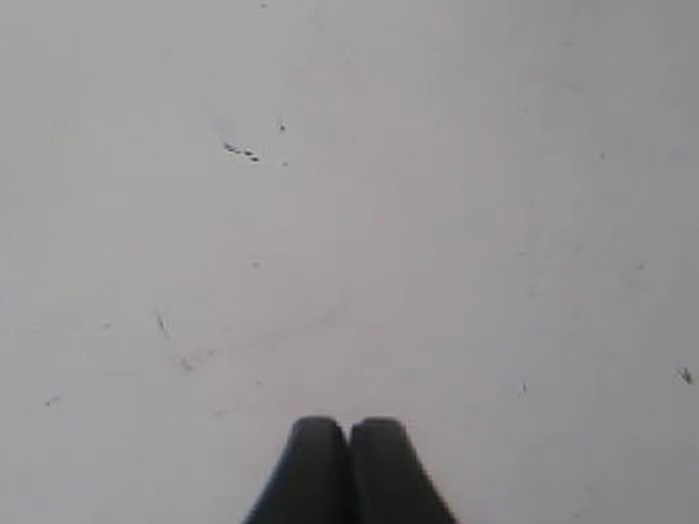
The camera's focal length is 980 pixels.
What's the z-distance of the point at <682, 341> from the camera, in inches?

10.0 inches

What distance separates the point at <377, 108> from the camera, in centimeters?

32.2 centimeters

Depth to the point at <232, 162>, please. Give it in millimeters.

308 millimeters

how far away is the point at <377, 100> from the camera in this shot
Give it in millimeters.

325 millimeters

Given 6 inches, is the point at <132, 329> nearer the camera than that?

no

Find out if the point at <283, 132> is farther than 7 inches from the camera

yes

